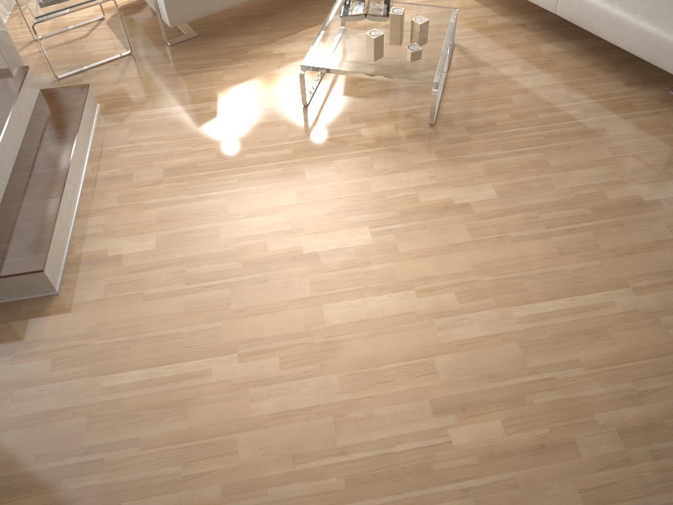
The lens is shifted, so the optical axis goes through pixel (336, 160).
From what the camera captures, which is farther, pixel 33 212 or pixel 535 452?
pixel 33 212

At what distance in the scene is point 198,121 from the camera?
3013 mm

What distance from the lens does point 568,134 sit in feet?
9.29

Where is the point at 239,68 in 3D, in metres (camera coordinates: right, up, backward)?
(-0.56, 0.54, -3.35)

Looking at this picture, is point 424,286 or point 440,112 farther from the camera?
point 440,112

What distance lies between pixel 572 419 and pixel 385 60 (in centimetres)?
179

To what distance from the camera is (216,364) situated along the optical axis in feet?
6.69

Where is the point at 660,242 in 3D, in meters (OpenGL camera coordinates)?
(1.32, -0.33, -2.35)

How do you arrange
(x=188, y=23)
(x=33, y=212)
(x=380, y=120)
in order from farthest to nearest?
(x=188, y=23) → (x=380, y=120) → (x=33, y=212)

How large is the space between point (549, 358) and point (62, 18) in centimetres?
357

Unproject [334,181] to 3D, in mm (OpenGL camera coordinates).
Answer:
(-8, -96, -2664)

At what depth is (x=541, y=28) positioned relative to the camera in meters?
3.53

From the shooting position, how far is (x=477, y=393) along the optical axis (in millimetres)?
1930

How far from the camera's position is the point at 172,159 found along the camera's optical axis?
2812 mm

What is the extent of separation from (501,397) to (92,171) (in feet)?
6.74

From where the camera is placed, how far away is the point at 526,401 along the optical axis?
1.90m

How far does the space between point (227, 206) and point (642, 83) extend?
229 cm

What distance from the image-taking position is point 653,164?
266 centimetres

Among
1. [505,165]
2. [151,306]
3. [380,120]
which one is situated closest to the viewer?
[151,306]

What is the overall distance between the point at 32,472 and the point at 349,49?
2207 mm

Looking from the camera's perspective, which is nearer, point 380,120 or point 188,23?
point 380,120

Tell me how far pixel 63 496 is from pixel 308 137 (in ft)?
5.74

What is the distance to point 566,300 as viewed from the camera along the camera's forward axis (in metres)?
2.17
